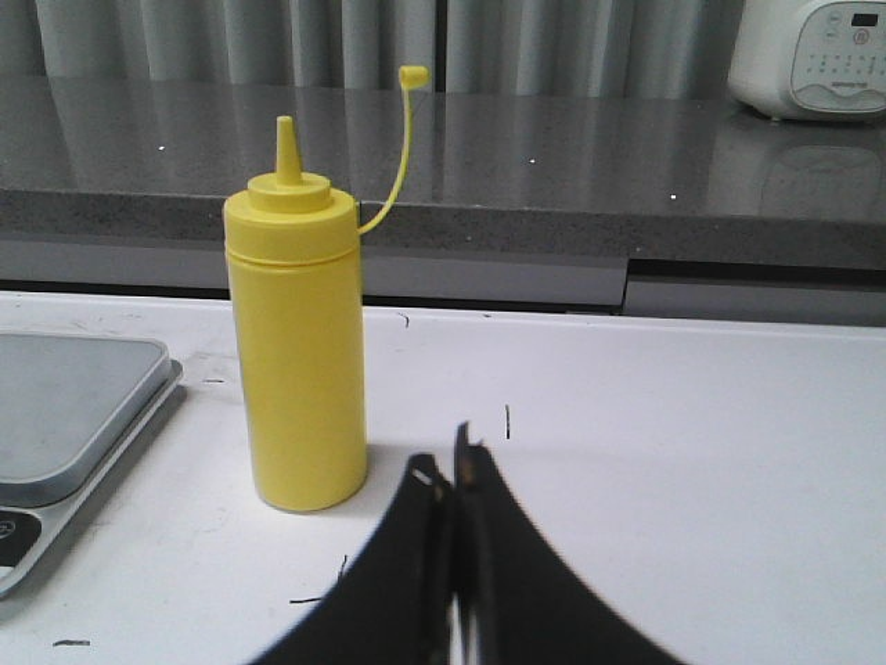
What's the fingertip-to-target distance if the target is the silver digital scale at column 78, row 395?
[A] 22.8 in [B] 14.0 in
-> [B] 14.0 in
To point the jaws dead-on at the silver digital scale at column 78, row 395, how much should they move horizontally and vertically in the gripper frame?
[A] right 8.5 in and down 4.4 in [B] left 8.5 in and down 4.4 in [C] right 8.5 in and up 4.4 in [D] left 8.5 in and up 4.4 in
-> [B] left 8.5 in and down 4.4 in
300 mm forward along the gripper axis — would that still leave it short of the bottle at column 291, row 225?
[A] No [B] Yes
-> [A] No
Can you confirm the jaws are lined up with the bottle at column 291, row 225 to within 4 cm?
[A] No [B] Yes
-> [A] No
